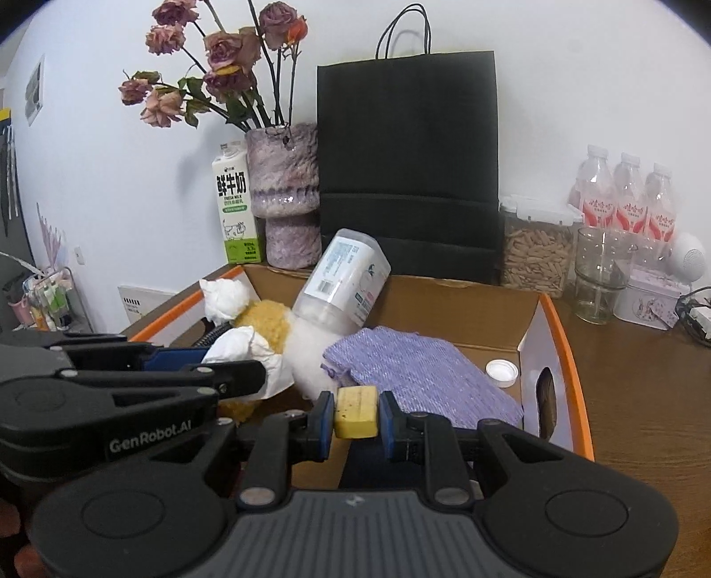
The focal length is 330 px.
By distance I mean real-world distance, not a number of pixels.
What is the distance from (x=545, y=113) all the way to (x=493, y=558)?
0.55 m

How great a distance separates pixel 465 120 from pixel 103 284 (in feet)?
4.71

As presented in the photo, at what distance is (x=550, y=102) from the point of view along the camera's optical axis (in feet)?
1.16

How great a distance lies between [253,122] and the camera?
465 millimetres

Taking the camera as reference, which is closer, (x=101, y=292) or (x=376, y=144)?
(x=376, y=144)

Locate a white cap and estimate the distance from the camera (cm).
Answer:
(502, 370), 27.6 cm

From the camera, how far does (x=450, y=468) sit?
0.07m

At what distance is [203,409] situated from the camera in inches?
4.05

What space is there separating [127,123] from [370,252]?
948 mm

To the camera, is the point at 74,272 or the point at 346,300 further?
the point at 74,272

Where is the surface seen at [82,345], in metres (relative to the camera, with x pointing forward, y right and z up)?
(0.129, -0.144, -0.013)

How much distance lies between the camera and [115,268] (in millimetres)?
999

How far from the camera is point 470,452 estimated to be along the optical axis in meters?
0.09

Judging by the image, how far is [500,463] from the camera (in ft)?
0.22

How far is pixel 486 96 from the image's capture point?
303 mm

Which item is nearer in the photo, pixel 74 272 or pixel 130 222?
pixel 130 222

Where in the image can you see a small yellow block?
[355, 411]

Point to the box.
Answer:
[573, 356]

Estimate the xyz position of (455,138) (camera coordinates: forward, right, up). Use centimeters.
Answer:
(35.0, 12.1, 22.5)

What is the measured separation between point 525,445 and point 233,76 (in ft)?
1.58
